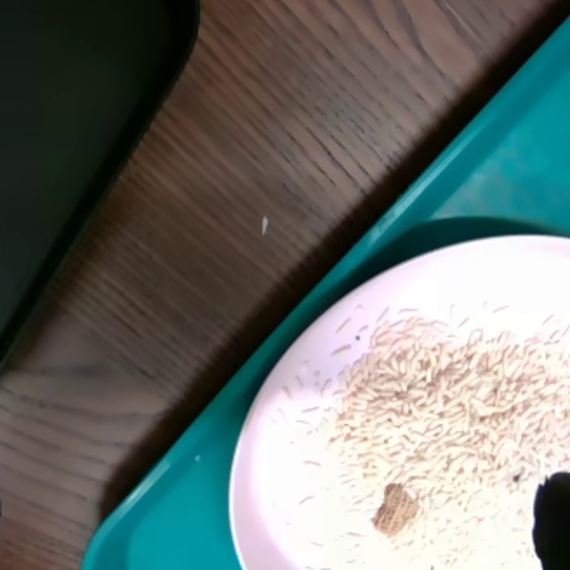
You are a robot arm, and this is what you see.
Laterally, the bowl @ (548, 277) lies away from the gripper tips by 97mm right.
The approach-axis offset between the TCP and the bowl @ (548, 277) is 106mm.
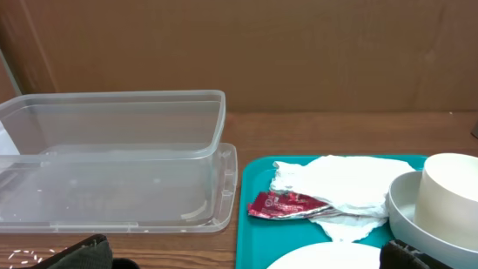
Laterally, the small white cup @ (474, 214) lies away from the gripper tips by 185mm right.
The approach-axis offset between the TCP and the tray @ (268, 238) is 162mm.
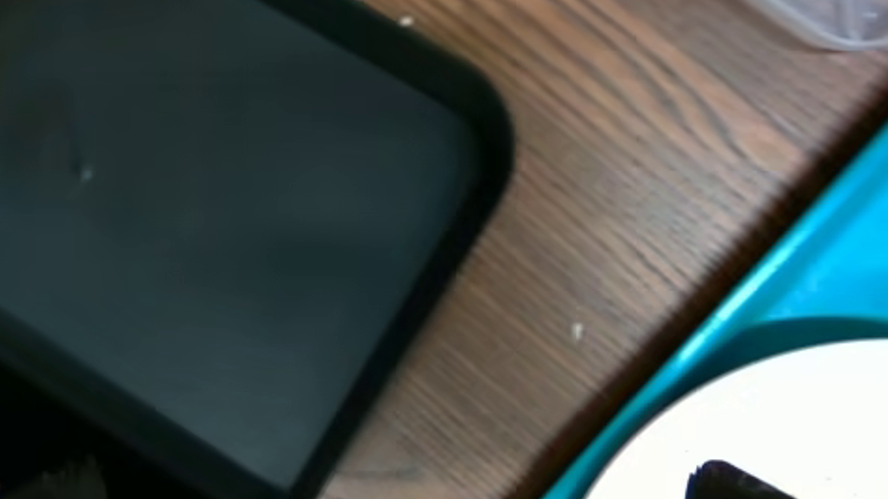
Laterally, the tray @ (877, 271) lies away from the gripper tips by 145mm right.
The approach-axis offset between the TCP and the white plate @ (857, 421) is 75mm.
